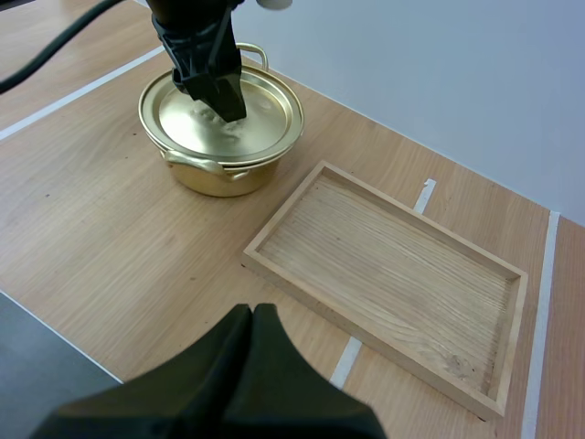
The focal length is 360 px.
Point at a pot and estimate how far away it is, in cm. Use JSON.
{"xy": [215, 168], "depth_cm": 31.4}
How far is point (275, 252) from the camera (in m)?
0.362
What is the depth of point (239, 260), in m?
0.361
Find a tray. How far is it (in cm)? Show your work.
Position in the image: (388, 265)
Edges: (283, 204), (514, 352)
Size in pixels = sqrt((514 - 283)**2 + (352 - 204)**2) = 274 px
Real size ~ 26.3 cm
Distance from the camera = focal length * real size / size in pixels = 360 * 26.3 / 274 = 34.6 cm
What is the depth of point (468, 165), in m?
0.504
